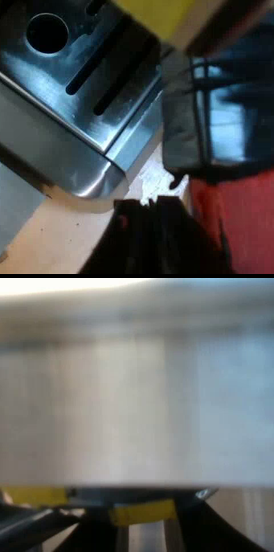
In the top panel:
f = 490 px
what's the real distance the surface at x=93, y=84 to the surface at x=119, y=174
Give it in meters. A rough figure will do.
0.04m or so.
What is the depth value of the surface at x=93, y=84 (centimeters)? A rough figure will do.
It's about 22cm away.
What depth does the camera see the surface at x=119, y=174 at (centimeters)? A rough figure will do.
Maybe 22cm.
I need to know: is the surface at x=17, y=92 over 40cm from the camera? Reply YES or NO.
NO
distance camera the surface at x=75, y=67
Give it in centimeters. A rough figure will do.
Maybe 22cm.
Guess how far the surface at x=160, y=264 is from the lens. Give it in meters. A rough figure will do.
Estimated at 0.09m.
